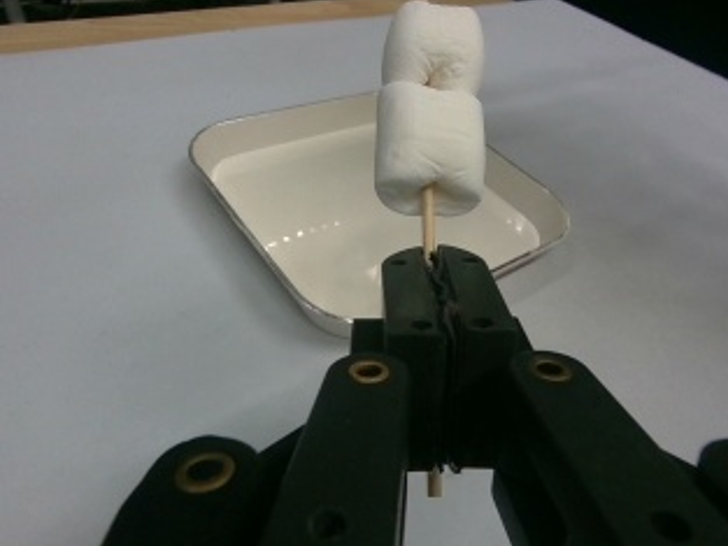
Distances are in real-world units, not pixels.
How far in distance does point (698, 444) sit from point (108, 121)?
325mm

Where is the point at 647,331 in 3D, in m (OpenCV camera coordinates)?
(0.130, 0.027, 0.226)

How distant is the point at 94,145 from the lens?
269 mm

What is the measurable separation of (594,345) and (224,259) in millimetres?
166

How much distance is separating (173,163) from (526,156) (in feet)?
0.691

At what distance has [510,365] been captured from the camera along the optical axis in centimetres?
7.2

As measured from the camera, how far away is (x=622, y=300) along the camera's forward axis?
0.238m

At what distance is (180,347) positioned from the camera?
18.9 centimetres

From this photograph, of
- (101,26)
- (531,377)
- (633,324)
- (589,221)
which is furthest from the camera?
(101,26)

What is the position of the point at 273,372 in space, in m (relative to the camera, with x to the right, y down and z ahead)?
(-0.033, 0.037, 0.186)

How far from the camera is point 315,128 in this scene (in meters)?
0.296

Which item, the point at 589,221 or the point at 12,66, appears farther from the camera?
the point at 12,66

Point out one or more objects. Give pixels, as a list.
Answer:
- wooden skewer [426, 226]

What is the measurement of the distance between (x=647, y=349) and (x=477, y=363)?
0.179 m

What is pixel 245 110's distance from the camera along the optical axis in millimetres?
314

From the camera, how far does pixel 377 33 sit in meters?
0.428

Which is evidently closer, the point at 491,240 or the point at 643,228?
the point at 491,240

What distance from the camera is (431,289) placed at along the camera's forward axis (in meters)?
0.092
